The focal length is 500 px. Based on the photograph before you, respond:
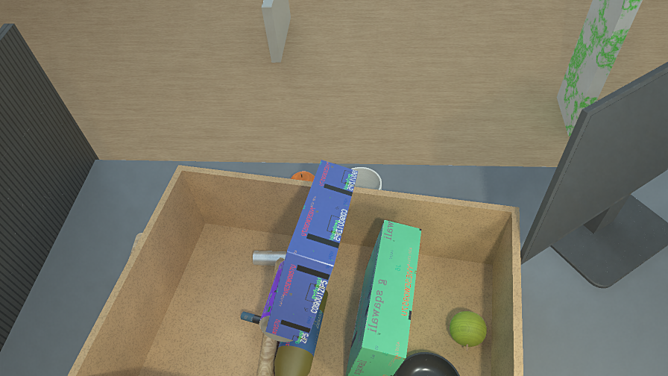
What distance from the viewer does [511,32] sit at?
256.6 centimetres

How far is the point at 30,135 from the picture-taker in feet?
3.16

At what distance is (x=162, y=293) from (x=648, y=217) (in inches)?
36.71

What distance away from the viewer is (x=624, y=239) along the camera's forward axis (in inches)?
37.54

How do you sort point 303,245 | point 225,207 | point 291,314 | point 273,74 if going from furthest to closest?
point 273,74
point 225,207
point 291,314
point 303,245

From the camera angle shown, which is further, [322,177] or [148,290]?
[148,290]

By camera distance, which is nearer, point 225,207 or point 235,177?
point 235,177

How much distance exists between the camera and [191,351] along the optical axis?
0.87m

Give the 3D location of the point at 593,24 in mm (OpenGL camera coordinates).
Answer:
(960, 604, -1866)

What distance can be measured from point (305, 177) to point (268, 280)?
0.22 m

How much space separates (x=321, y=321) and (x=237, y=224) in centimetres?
28.3

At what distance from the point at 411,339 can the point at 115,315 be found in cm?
48.0

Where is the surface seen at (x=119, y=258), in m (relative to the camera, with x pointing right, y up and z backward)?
(-0.428, -0.141, -1.005)

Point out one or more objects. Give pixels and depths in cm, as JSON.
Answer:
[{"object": "monitor", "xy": [602, 177], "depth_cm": 72.1}, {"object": "battery", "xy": [250, 317], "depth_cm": 86.7}, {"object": "box", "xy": [312, 253], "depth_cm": 61.9}]

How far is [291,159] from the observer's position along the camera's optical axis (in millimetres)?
2105

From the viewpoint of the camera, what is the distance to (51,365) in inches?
34.43

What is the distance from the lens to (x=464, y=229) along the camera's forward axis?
2.875 ft

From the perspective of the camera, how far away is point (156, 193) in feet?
3.63
